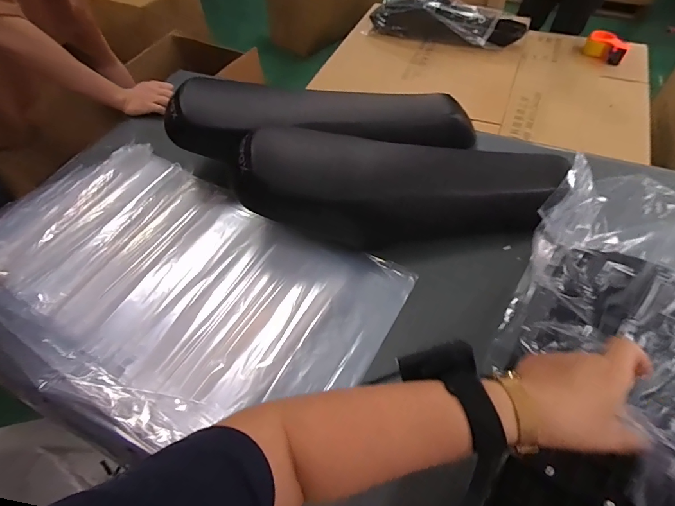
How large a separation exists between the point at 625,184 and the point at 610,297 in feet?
0.795

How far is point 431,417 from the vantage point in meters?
0.302

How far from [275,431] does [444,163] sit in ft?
1.696

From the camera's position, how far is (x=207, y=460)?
10.40 inches

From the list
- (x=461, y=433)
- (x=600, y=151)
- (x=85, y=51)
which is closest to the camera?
(x=461, y=433)

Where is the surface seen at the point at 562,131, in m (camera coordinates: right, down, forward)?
(0.743, -0.401, 1.323)

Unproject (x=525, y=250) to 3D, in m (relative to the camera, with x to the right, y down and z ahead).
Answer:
(0.305, -0.005, 0.651)

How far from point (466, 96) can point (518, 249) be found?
32.39 inches

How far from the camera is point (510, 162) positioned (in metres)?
0.650

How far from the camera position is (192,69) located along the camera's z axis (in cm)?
141.4

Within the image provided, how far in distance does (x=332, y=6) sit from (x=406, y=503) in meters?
2.364

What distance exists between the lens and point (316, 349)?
564 millimetres

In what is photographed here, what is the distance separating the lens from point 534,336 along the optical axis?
0.446 m

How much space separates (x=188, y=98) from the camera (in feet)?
2.197

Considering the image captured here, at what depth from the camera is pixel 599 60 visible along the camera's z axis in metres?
1.405

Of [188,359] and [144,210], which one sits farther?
[144,210]

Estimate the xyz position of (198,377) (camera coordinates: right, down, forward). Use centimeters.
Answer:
(-19.7, 17.5, 54.1)

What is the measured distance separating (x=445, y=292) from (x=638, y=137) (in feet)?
3.373

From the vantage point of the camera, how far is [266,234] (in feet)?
2.220

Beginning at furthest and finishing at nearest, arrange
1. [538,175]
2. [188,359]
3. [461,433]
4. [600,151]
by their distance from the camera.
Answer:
[600,151], [538,175], [188,359], [461,433]

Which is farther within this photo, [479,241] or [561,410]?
[479,241]

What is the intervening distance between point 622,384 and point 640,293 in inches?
7.52

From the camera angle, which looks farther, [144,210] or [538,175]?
[144,210]
